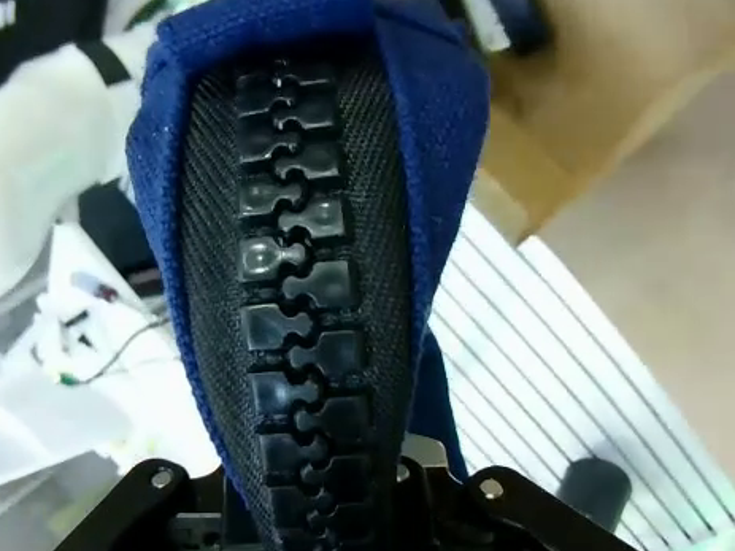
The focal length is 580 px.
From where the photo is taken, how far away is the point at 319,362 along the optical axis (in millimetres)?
65

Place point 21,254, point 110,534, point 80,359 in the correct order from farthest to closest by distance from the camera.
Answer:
point 80,359 > point 21,254 > point 110,534

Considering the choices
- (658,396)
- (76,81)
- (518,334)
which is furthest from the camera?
(518,334)

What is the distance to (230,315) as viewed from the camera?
0.065 m

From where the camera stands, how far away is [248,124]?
0.066 m

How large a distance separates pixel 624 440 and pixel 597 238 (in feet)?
1.020

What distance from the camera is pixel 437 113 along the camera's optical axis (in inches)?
2.86

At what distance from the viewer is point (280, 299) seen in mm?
64

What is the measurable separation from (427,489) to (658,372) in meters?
0.268

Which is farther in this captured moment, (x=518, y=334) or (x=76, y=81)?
(x=518, y=334)

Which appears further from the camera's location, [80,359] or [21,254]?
[80,359]

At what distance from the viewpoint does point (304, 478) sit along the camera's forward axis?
69mm

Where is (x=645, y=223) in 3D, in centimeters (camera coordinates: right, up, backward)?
(14.6, 2.6, -27.9)

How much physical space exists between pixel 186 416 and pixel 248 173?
0.761 meters

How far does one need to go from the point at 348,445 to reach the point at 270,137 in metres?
0.038

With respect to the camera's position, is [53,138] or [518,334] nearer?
[53,138]

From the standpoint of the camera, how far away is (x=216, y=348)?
0.220ft

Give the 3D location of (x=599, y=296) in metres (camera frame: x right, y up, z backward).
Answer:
(0.133, -0.012, -0.314)

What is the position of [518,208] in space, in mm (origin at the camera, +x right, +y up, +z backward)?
(62, 27, -231)

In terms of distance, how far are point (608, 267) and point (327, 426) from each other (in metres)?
0.274

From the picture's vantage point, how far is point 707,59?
0.222 meters

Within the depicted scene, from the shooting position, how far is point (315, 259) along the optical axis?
65 mm

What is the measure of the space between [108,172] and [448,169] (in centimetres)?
42.0
